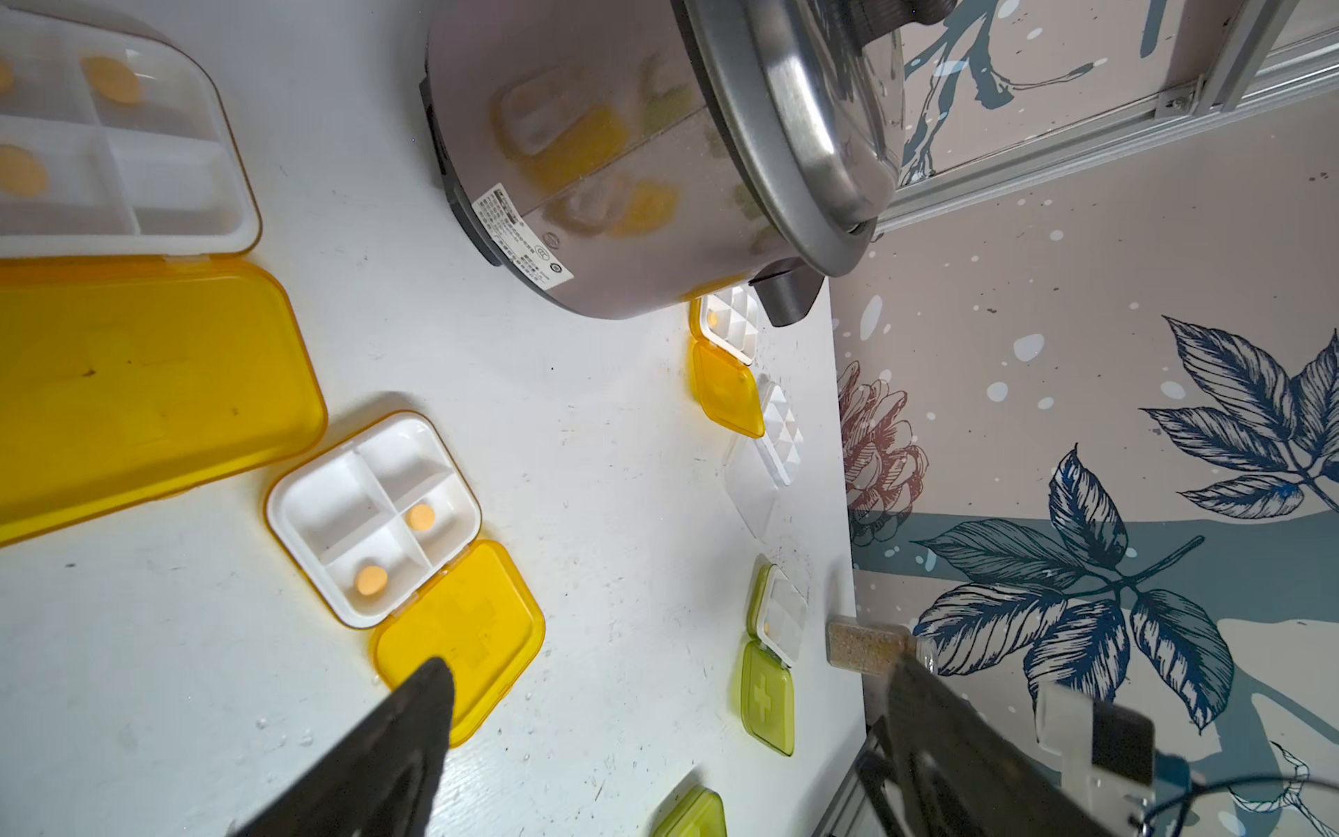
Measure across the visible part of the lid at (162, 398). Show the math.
True span: about 7.4 cm
Opposite edges: (161, 262), (163, 495)
Span in the image = sqrt((163 - 161)^2 + (495 - 262)^2) = 233 px
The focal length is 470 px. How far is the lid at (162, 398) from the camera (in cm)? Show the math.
Depth = focal length * true span / span in the image = 470 * 7.4 / 233 = 14.9 cm
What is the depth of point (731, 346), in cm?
43.8
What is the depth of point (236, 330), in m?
0.176
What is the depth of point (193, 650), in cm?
16.1
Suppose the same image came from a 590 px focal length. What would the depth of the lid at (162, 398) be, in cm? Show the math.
Depth = focal length * true span / span in the image = 590 * 7.4 / 233 = 18.7 cm
